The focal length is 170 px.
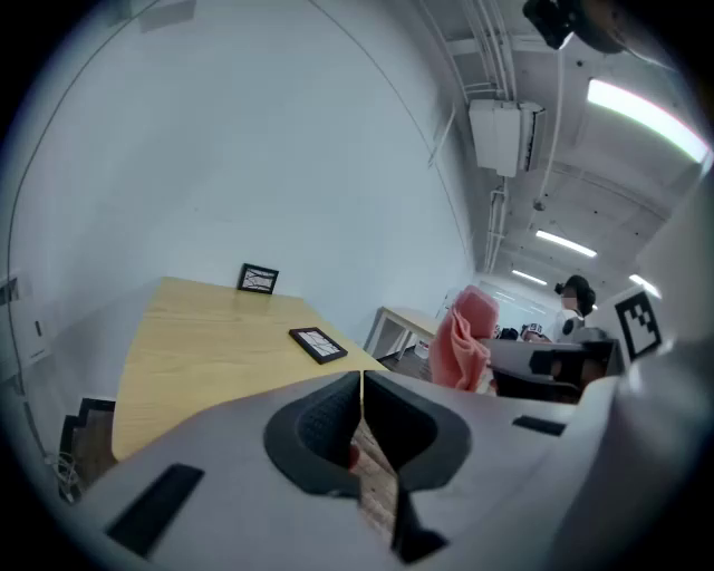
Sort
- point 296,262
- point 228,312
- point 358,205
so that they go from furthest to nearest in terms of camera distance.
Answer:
point 358,205
point 296,262
point 228,312

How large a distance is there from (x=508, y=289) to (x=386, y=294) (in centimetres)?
445.3

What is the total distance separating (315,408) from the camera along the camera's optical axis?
0.07m

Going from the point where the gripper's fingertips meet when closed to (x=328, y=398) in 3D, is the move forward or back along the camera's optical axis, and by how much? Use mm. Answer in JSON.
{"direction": "back", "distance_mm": 33}

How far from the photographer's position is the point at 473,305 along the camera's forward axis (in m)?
0.14

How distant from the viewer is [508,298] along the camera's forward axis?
3675 millimetres

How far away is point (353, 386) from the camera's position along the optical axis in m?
0.10

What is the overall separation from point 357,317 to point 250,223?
90.5 cm

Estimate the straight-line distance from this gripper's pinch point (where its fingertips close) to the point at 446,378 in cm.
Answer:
8.5

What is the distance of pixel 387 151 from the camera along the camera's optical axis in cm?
84.8

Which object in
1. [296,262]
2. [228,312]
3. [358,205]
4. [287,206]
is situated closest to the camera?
[228,312]

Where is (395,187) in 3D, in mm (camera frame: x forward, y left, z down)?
(1013, -242, -650)

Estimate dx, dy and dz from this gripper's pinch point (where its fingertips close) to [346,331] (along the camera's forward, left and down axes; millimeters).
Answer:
(1074, 99, 280)

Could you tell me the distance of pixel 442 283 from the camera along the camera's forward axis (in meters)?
2.42

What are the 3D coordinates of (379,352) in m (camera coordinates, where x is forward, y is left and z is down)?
(1.751, -0.226, 0.736)

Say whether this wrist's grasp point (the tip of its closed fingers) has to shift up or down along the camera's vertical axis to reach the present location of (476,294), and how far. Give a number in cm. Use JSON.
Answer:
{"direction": "up", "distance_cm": 4.4}

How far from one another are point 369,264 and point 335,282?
0.29 m

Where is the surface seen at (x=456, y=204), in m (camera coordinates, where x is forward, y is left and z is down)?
(1.842, -1.240, -1.030)

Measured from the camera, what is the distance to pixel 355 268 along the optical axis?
1022 mm

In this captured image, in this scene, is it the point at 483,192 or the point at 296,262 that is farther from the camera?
the point at 483,192

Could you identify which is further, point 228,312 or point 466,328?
point 228,312

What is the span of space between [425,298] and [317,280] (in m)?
1.66

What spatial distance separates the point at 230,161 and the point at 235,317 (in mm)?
513

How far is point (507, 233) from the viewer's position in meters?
3.19

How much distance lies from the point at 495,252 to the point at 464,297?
4.40m

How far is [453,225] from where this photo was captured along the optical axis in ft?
6.48

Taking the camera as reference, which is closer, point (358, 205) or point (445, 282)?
point (358, 205)
